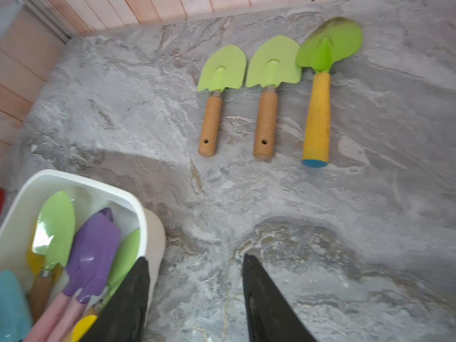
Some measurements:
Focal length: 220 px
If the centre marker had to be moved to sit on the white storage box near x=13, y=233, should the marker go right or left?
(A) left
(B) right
(A) left
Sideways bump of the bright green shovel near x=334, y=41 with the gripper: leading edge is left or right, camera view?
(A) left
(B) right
(B) right
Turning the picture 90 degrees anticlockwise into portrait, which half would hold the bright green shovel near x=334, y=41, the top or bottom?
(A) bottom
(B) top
(B) top
